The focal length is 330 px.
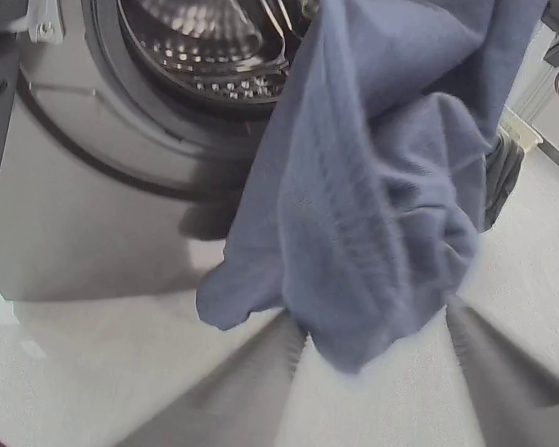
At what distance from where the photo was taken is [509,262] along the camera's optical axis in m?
0.87

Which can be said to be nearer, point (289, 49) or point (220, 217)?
point (220, 217)

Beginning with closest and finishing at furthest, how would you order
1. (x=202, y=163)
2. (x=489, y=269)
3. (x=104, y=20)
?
(x=104, y=20) < (x=202, y=163) < (x=489, y=269)

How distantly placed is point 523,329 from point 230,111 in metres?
0.86

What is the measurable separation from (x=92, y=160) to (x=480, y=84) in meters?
0.30

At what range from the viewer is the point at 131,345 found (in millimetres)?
469

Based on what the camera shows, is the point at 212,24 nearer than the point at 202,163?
No

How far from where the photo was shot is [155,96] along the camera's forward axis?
25.2cm

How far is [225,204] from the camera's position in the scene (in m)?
0.38

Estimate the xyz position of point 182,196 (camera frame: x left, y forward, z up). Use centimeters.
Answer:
(10.1, 34.6, 2.5)

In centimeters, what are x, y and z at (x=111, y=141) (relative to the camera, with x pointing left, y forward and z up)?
(14.8, 27.2, 6.3)

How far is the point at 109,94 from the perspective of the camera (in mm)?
234

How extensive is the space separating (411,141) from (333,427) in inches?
20.14

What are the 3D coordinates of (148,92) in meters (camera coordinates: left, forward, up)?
(0.109, 0.246, 0.097)

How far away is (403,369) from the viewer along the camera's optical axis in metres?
0.57

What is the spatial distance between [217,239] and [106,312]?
21.3cm

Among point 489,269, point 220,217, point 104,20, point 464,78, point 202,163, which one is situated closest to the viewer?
point 464,78

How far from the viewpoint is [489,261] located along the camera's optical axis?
0.84m

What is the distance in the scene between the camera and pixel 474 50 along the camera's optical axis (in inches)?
4.44

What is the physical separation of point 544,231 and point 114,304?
143.3cm

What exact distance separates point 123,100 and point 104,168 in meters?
0.07

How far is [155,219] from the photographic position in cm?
36.0
